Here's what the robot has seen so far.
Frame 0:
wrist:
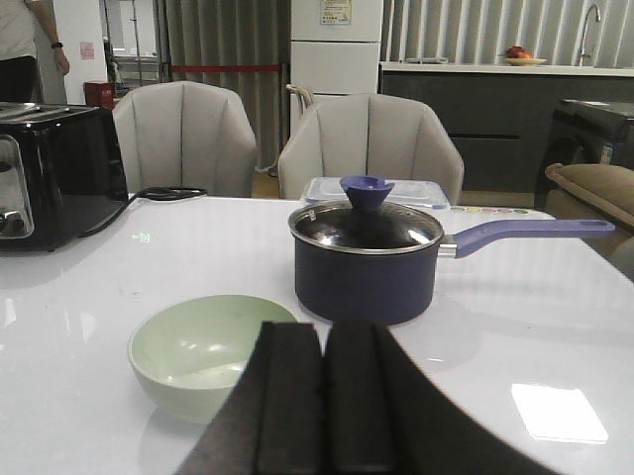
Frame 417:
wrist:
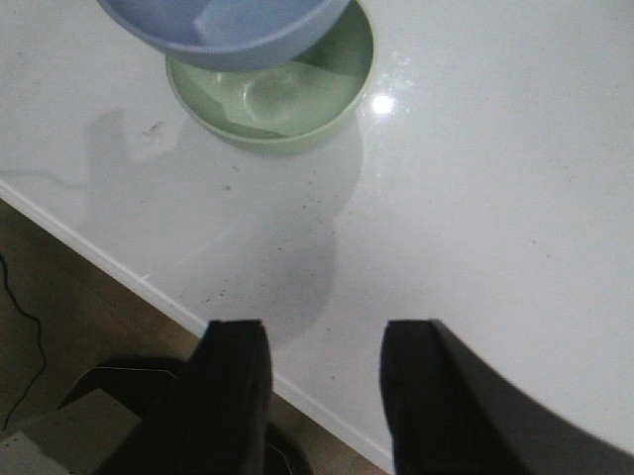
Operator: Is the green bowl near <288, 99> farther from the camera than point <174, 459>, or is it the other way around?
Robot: the green bowl near <288, 99>
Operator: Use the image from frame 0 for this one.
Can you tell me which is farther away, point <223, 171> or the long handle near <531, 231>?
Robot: point <223, 171>
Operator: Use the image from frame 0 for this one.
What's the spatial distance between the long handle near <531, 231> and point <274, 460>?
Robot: about 50.7 centimeters
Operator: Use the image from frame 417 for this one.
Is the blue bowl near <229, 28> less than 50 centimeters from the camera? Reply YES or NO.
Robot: YES
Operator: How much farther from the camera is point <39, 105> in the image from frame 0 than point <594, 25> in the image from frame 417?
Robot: 41.2 centimeters
